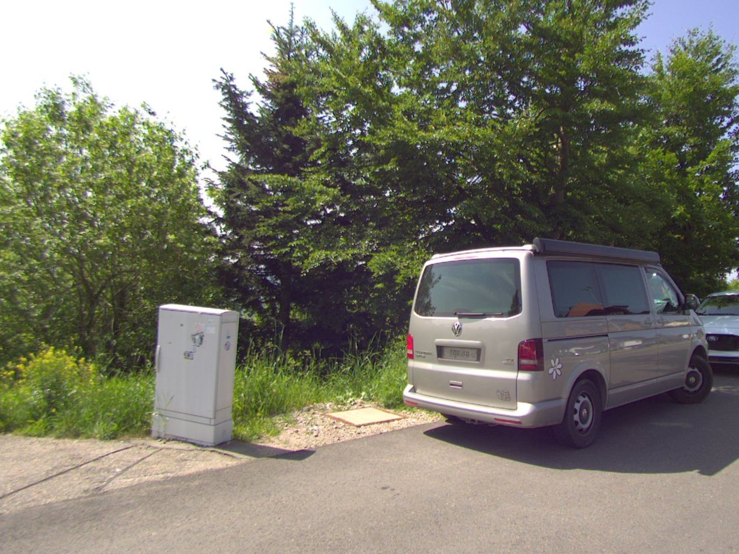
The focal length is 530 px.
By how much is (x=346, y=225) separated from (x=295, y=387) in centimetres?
545

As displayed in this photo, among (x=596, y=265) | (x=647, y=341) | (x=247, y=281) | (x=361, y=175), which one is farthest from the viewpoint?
(x=361, y=175)

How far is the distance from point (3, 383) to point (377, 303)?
575 centimetres

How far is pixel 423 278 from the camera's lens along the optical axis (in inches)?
233

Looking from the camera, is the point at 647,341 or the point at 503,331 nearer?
the point at 503,331

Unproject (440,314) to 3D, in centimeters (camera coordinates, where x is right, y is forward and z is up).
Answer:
(74, 550, -38)

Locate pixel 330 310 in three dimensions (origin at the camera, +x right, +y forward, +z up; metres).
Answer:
(-0.90, 12.56, -0.74)

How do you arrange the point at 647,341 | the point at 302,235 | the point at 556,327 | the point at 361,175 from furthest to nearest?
the point at 361,175
the point at 302,235
the point at 647,341
the point at 556,327

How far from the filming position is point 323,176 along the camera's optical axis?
38.6ft

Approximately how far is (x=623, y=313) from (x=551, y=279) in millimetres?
1327

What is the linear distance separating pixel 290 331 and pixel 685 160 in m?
14.2

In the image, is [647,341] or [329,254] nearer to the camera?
[647,341]

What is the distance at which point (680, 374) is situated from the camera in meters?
6.51

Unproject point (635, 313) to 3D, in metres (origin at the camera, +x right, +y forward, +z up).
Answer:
(2.98, 5.77, -0.39)

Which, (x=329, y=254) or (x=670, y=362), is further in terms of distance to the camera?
(x=329, y=254)

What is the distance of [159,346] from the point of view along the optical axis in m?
5.61

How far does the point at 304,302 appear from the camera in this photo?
1493cm

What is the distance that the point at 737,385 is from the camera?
26.2 feet

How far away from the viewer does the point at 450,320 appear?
5.41 meters

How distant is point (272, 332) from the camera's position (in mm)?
13721

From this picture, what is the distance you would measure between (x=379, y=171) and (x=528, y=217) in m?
3.14

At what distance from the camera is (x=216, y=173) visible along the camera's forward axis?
13.7 m

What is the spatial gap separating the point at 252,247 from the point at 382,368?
18.6ft
